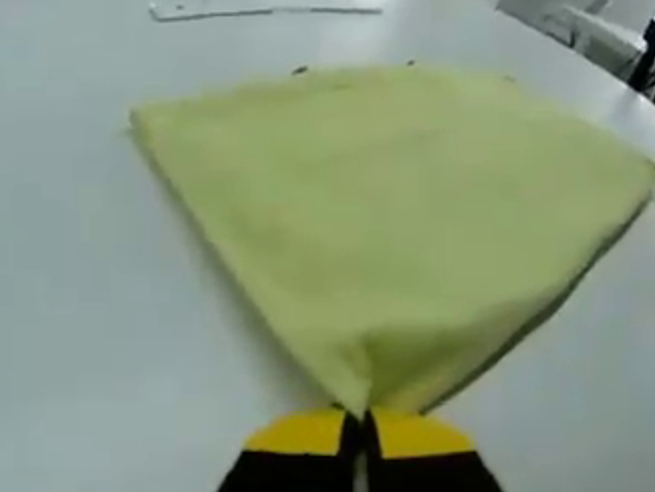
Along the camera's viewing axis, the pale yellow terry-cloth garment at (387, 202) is 20.5 centimeters out.
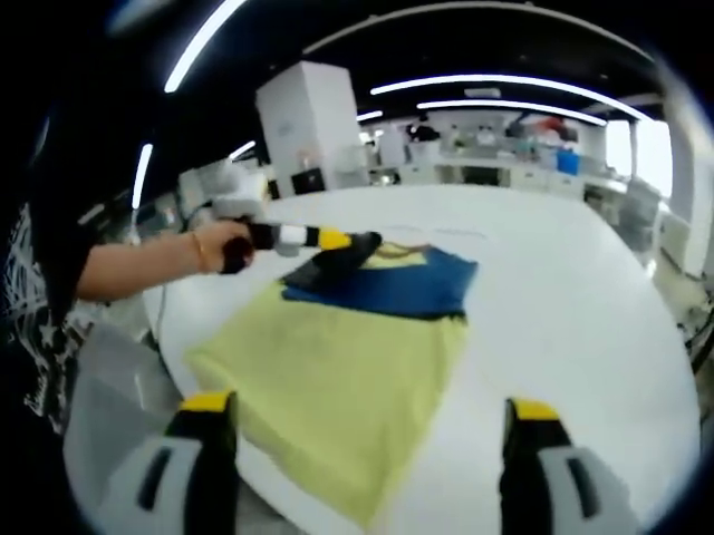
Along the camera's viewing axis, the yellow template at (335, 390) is 22.2 centimeters out.
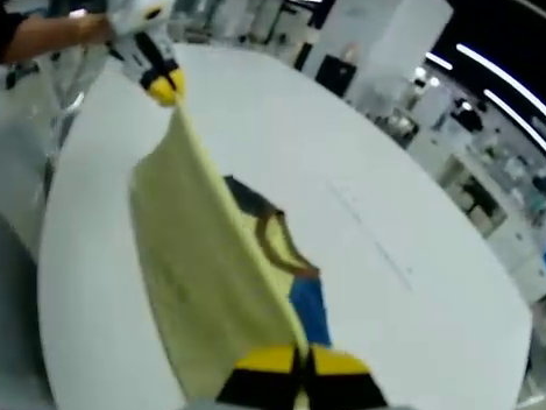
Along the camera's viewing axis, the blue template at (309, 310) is 29.6 centimeters out.
